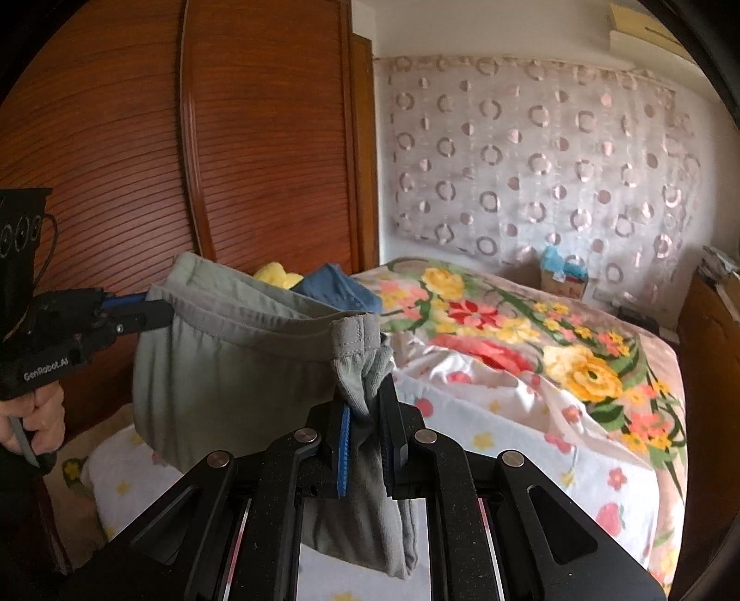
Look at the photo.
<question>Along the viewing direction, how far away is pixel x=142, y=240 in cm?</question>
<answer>60.6 centimetres</answer>
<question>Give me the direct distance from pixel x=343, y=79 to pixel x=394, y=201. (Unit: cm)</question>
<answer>126.4 centimetres</answer>
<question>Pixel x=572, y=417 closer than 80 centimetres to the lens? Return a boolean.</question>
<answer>true</answer>
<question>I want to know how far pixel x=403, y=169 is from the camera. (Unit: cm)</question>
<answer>193.8 centimetres</answer>
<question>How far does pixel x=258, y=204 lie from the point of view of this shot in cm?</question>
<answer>85.3 centimetres</answer>
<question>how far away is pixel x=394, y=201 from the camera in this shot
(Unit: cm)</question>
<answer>212.0 centimetres</answer>
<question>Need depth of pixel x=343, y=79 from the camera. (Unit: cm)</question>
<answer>90.6 centimetres</answer>
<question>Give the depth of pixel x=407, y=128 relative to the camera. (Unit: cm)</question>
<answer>174.7 centimetres</answer>
